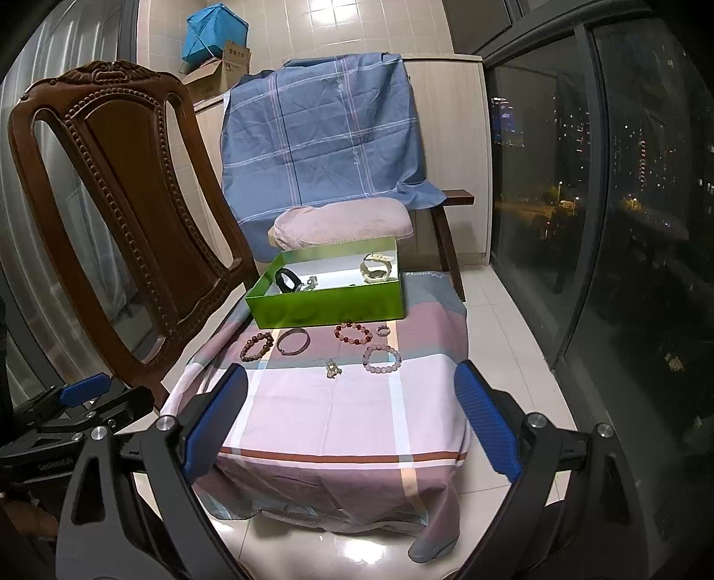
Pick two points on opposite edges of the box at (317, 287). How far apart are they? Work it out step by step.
True span ≈ 30.5 cm
Edge pixels: (246, 296), (399, 277)
Span in the image = √((399 − 246)² + (296 − 277)²) = 154 px
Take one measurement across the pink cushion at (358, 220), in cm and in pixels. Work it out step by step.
True span ≈ 38.9 cm
Edge pixels: (272, 229), (408, 216)
Span in the image = √((408 − 272)² + (229 − 216)²) = 137 px
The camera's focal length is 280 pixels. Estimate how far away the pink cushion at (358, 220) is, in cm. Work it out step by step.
Distance from the camera = focal length × true span / span in the image = 280 × 38.9 / 137 = 79.5 cm
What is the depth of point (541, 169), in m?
0.746
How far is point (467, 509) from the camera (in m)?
0.455
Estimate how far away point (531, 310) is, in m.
0.945
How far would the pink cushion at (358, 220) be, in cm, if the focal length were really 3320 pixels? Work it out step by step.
Distance from the camera = focal length × true span / span in the image = 3320 × 38.9 / 137 = 942.7 cm
